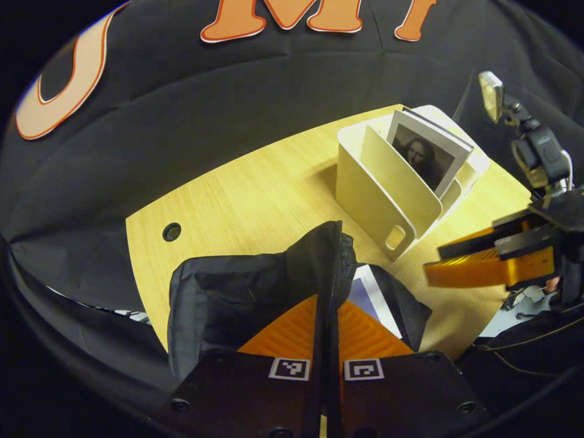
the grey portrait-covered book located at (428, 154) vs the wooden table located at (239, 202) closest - The grey portrait-covered book
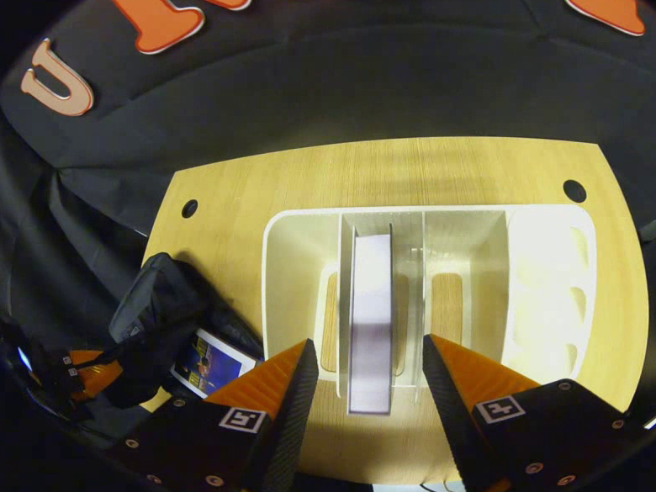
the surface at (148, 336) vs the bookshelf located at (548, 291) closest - The bookshelf located at (548, 291)
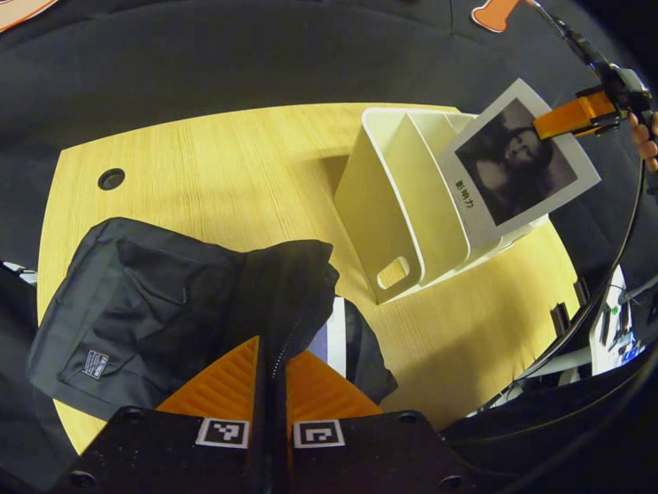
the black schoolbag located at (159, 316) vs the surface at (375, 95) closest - The black schoolbag located at (159, 316)
